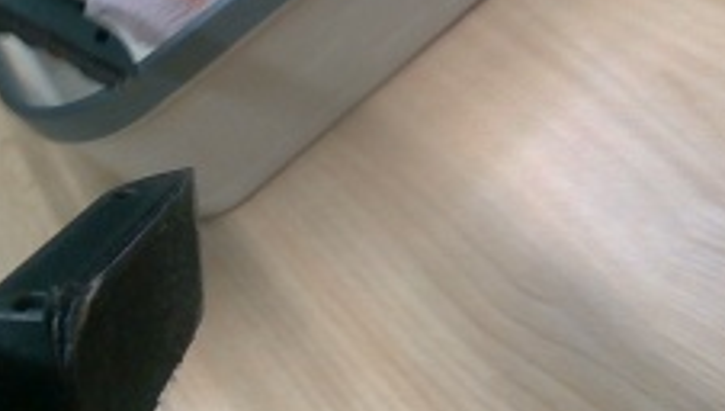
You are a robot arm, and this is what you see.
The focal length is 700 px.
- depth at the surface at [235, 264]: 0.28 m
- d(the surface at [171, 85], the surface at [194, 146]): 0.03 m
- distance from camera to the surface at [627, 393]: 0.21 m
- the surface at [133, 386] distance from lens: 0.08 m
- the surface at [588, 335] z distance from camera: 0.22 m
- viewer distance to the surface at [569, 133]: 0.26 m
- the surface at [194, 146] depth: 0.26 m
